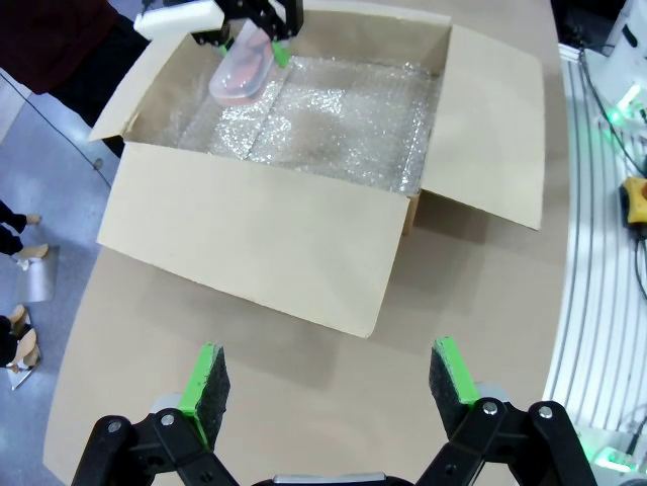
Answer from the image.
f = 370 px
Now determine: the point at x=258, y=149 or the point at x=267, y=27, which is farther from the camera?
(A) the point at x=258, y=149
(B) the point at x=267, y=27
(A)
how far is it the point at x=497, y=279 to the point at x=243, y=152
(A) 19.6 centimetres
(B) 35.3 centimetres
(B)
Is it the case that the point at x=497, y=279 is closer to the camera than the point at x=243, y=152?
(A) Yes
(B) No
(A)
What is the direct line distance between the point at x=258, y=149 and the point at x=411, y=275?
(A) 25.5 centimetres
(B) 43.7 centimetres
(A)
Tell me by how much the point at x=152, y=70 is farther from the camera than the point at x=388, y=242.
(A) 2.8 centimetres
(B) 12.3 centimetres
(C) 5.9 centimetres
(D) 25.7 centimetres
(B)
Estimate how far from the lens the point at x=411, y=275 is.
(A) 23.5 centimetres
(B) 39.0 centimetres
(B)
